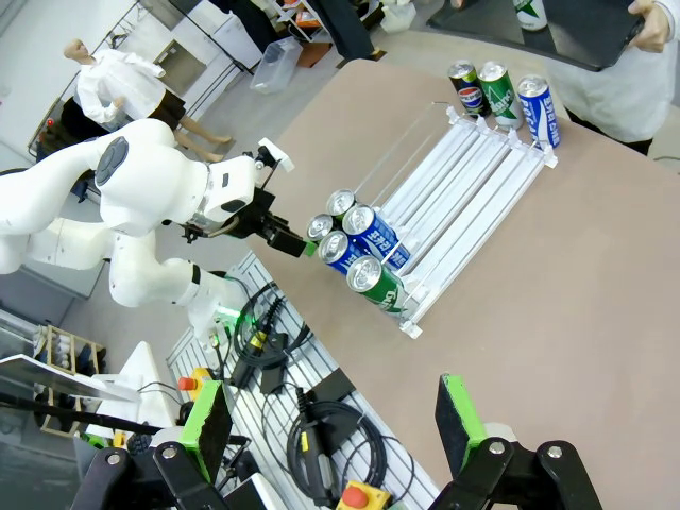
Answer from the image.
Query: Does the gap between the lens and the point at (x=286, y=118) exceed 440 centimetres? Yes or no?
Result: no
